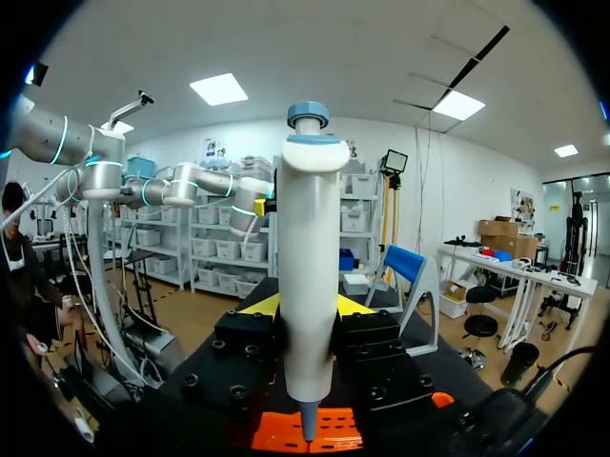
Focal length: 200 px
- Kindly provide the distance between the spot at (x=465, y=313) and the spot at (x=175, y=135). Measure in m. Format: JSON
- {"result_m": 5.35}
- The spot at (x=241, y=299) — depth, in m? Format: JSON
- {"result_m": 2.38}
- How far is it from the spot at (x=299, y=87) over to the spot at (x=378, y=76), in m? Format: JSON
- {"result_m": 0.94}
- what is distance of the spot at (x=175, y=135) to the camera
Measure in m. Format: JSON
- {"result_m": 2.89}
